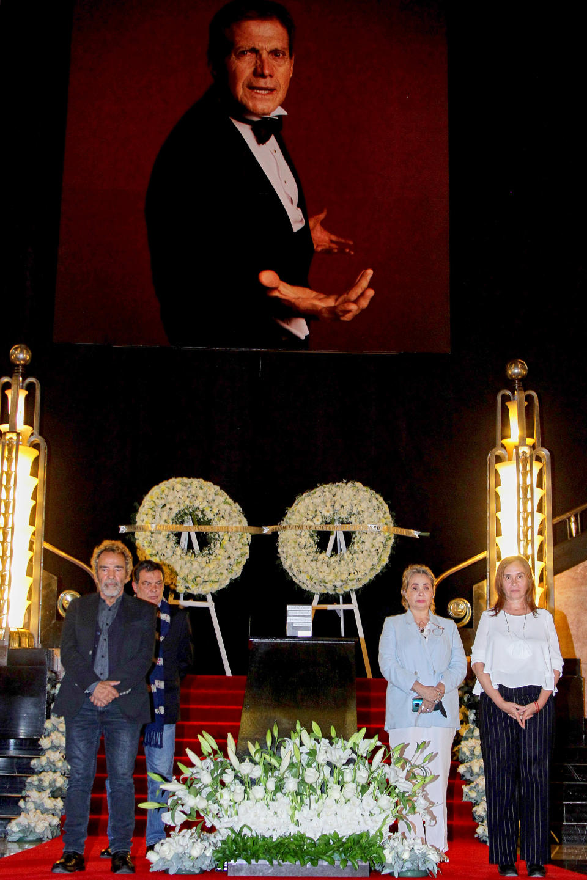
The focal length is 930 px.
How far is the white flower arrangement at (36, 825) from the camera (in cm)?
477.7
